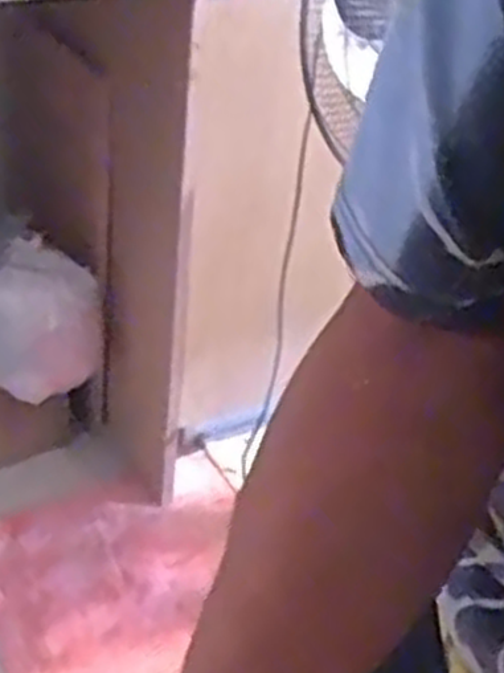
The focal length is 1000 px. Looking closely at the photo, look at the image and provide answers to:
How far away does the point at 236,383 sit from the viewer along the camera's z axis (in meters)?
2.028

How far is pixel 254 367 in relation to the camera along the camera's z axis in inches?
80.23

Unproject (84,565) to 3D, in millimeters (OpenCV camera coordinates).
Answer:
(-295, 401, 1745)

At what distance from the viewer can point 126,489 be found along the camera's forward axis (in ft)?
6.356

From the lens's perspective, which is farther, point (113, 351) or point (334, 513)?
point (113, 351)

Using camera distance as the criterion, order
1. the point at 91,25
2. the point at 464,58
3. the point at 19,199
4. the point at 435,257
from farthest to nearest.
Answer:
the point at 19,199 > the point at 91,25 > the point at 435,257 > the point at 464,58

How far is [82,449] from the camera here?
203.3 centimetres

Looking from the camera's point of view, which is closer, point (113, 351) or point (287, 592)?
point (287, 592)

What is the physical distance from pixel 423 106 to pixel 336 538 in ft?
0.493

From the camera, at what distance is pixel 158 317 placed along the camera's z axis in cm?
191.9

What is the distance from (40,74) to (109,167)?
271 mm

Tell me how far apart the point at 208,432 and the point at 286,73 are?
71.8 centimetres

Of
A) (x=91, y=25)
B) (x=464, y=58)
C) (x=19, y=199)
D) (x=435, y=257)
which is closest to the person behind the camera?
(x=464, y=58)

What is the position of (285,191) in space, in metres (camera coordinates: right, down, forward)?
(0.061, -0.272, 1.891)

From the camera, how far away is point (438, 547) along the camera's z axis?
368mm

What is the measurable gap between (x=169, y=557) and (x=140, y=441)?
32.3cm

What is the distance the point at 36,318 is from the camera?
1.805 m

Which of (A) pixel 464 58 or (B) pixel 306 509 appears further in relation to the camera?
(B) pixel 306 509

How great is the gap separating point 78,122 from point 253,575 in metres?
1.384

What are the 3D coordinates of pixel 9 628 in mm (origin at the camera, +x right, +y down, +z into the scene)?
(-395, 475, 1616)

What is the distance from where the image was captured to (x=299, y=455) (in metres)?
0.370

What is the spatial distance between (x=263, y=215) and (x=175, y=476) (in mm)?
521

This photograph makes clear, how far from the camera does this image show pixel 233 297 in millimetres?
1934
